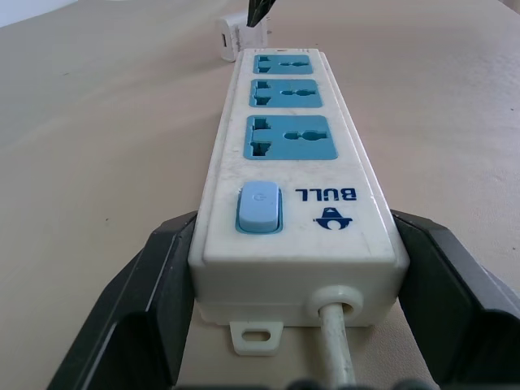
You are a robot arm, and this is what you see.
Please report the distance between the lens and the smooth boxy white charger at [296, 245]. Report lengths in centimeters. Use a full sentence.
The smooth boxy white charger at [296, 245] is at a depth of 7.9 centimeters.
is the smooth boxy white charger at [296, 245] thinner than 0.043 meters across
no
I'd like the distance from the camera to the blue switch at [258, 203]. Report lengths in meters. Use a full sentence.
The range from the camera to the blue switch at [258, 203] is 0.085 meters.
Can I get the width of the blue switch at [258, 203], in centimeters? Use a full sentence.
The blue switch at [258, 203] has a width of 1.1 centimeters.
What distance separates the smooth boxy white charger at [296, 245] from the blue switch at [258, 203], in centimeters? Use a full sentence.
As the crow flies, the smooth boxy white charger at [296, 245] to the blue switch at [258, 203] is 1.5 centimeters.
